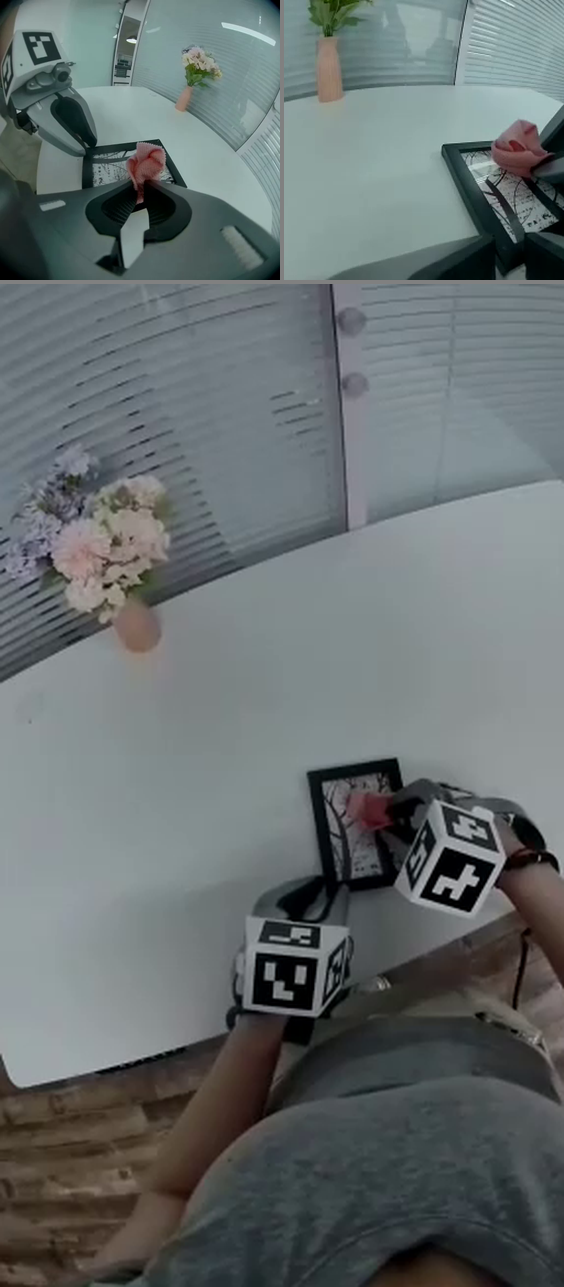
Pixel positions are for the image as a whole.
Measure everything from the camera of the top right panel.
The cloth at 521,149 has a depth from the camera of 13.1 centimeters.
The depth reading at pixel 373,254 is 11.2 centimeters.
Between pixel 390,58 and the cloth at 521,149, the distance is 45.1 centimeters.
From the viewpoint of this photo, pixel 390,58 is 47.1 centimeters away.
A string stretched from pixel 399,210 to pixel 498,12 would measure 64.0 centimeters.
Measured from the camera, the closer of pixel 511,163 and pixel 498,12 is pixel 511,163.
